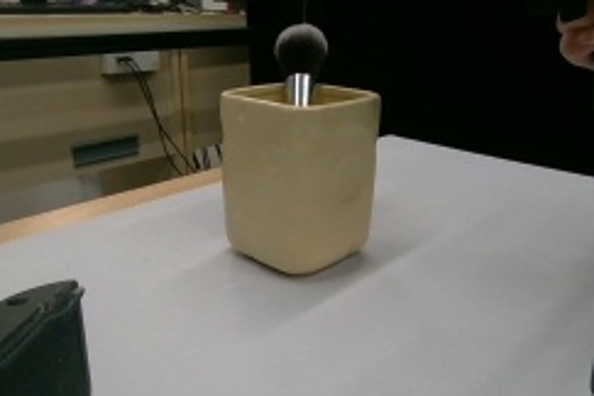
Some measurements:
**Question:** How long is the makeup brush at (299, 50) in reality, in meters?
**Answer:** 0.05 meters

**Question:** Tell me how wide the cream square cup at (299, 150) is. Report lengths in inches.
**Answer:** 4 inches

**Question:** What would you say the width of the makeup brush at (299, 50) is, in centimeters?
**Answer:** 3 centimeters

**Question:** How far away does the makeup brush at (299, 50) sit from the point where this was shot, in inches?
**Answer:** 14 inches

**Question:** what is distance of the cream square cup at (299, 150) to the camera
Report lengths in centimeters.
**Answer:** 30 centimeters

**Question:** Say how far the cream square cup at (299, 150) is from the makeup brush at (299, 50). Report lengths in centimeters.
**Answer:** 10 centimeters

